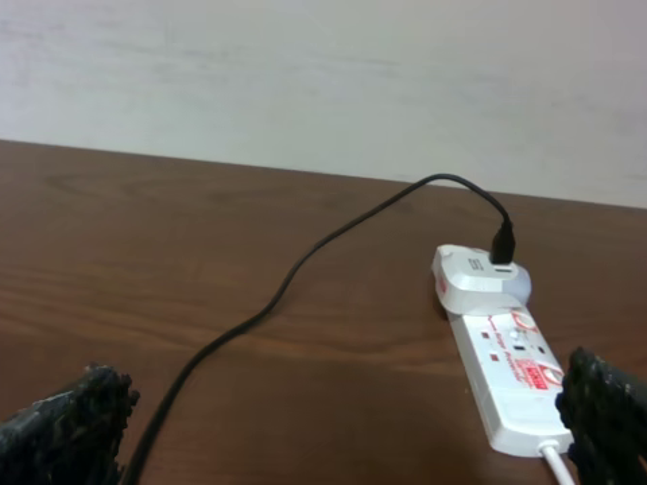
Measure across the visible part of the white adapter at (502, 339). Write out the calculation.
Physical size ≈ 16.0 cm
Edge pixels: (470, 249), (543, 454)
Size in pixels = √((543 - 470)² + (454 - 249)²) = 218 px
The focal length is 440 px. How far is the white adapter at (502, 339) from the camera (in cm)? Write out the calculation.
Depth = focal length × physical size / size in pixels = 440 × 16.0 / 218 = 32.3 cm
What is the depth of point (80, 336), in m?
0.326
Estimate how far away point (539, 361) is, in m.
0.313
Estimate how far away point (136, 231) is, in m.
0.456
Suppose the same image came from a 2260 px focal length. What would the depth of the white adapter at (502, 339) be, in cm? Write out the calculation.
Depth = focal length × physical size / size in pixels = 2260 × 16.0 / 218 = 165.9 cm
